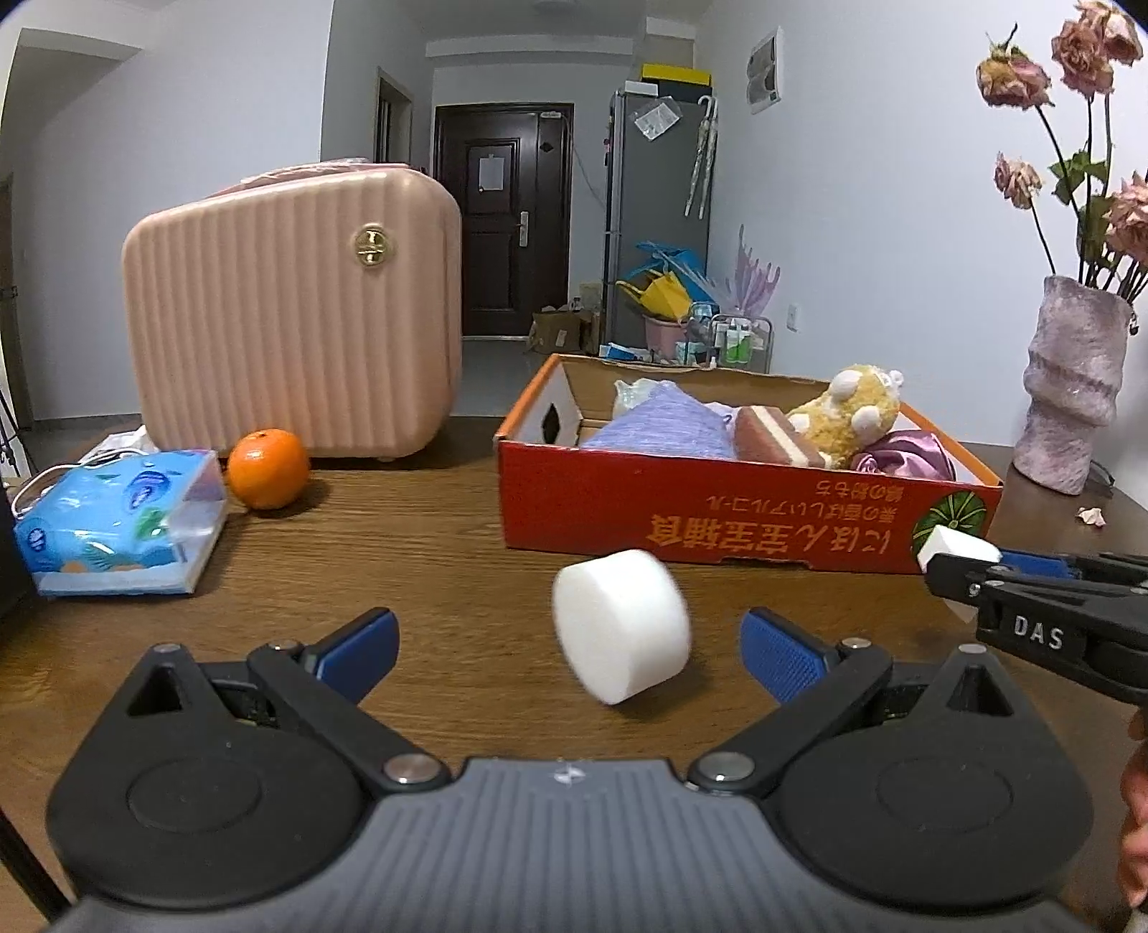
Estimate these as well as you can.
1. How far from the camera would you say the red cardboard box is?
approximately 30.1cm
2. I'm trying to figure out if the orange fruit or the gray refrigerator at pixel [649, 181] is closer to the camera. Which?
the orange fruit
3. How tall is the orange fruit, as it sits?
approximately 5.2cm
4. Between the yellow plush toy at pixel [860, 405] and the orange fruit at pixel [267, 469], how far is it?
approximately 40.5cm
